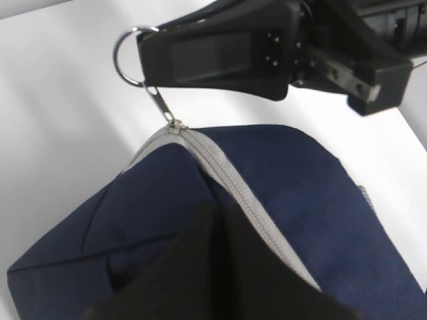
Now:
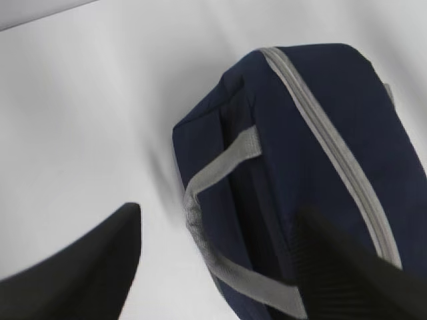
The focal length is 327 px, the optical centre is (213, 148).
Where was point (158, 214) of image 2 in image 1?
out of view
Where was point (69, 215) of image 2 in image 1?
out of view
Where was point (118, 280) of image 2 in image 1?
on the gripper
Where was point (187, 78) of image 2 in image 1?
[35, 170]
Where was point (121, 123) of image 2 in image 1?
out of view
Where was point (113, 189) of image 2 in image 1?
out of view
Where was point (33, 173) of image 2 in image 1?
out of view
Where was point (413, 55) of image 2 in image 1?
[296, 107]
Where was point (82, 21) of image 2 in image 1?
out of view
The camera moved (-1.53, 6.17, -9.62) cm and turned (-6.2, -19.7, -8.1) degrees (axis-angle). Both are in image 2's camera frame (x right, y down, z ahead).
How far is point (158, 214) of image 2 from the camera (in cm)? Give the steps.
Same point in image 1: out of view, so can't triangulate
Depth by eye ≈ 38.9 cm
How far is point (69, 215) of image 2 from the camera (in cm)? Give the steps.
Same point in image 1: out of view, so can't triangulate
Depth by eye ≈ 36.8 cm
